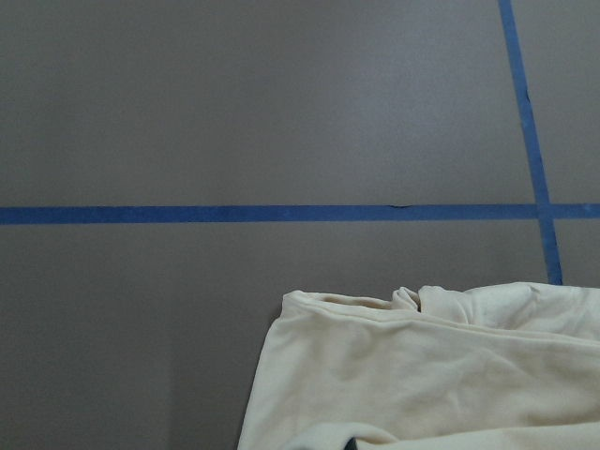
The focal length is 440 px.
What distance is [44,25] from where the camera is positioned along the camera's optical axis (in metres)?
0.276

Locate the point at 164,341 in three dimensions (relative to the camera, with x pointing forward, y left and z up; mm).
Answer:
(239, 74, -62)

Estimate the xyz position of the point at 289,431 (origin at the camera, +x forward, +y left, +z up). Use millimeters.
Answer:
(225, 6, -105)

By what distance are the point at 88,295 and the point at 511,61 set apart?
0.313 m

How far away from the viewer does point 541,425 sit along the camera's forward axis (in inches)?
9.33

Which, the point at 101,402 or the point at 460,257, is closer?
the point at 101,402

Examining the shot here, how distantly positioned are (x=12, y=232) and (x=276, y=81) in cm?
18.0

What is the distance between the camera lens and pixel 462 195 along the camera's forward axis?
27.8 centimetres

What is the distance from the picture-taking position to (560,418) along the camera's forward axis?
0.239 metres

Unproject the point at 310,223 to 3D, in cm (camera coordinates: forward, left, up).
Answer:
(26.4, -0.6, 0.2)

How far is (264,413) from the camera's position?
0.227 meters

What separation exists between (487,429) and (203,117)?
243 millimetres

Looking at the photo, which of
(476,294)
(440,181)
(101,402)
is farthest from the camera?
(440,181)

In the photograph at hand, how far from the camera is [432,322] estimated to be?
0.804ft

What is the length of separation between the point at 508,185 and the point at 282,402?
195mm

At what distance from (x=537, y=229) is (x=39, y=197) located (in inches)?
11.93

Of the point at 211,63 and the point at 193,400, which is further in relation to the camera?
the point at 211,63

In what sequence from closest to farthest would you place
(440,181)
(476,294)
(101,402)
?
(101,402) → (476,294) → (440,181)

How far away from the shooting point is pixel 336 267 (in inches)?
10.20

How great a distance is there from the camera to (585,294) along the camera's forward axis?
0.264 m

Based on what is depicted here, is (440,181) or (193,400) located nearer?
(193,400)

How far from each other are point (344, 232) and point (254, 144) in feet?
0.257

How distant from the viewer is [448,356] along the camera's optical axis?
242 millimetres
